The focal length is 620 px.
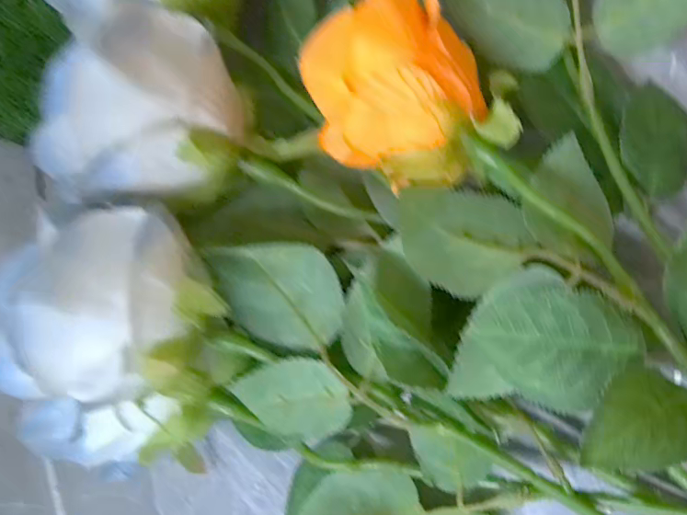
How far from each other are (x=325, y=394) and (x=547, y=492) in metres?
0.088

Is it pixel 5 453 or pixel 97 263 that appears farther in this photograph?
pixel 5 453

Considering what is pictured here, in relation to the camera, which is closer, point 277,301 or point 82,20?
point 277,301

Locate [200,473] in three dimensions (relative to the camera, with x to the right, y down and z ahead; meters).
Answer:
(-0.057, 0.090, 0.311)

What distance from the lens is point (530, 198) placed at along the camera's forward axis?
211 mm

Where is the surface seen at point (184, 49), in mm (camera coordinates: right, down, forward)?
(-48, -65, 244)

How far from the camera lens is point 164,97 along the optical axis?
0.237 meters

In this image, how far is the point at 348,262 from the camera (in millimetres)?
251

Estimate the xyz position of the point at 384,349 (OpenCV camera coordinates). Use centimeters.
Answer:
(1.6, 3.0, 22.5)

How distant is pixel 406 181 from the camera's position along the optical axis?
0.226m

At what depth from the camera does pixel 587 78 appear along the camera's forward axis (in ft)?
0.724

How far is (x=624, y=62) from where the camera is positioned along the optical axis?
0.240 m

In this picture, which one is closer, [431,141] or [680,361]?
[680,361]

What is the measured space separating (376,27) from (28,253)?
128mm

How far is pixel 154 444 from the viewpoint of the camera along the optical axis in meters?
0.260

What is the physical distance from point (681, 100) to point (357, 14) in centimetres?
12.8

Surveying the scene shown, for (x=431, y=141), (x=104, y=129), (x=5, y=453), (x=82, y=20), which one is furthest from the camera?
(x=5, y=453)

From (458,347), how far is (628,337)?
0.058m

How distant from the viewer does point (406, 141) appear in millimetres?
216

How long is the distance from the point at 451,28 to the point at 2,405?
28.1 centimetres

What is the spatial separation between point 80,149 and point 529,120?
15.1 cm

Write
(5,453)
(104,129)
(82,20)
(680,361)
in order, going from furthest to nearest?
(5,453) > (82,20) > (104,129) > (680,361)

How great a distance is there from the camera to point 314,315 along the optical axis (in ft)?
0.814
